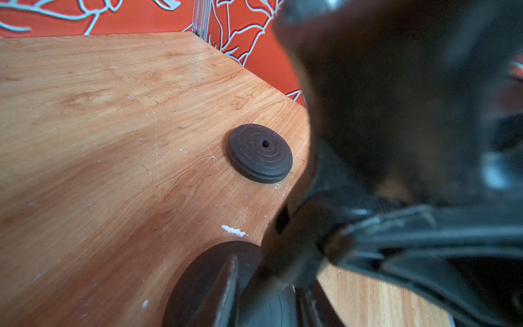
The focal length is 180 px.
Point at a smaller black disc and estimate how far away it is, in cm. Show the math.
Location: (258, 150)
Edges: (228, 138), (290, 169)
Size in pixels = sqrt((290 - 228)**2 + (169 - 138)**2) = 69 px
Real size ~ 10.4 cm
Distance from the camera = focal length * real size / size in pixels = 180 * 10.4 / 69 = 27.1 cm
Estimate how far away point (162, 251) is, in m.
0.169
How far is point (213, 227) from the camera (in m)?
0.200
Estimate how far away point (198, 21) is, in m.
0.570
